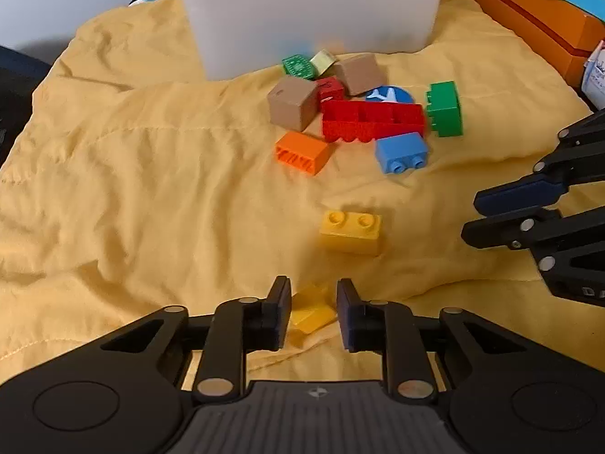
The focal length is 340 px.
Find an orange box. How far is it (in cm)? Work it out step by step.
Location: (305, 153)
Opposite edges: (277, 142), (326, 161)
Apparent size = sqrt((326 - 277)^2 + (161 - 142)^2) = 53 px
Actual size ≈ 3.4 cm
Depth = focal length * actual size / apparent size = 340 * 3.4 / 53 = 21.8 cm
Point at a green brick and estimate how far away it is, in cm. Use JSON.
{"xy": [444, 108], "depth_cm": 21.6}
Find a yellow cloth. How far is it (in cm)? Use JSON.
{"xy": [141, 192], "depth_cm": 21.1}
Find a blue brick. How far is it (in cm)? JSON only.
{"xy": [396, 153], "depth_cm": 21.0}
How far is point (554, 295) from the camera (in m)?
0.107
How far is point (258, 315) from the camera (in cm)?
10.5
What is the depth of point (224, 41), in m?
0.242
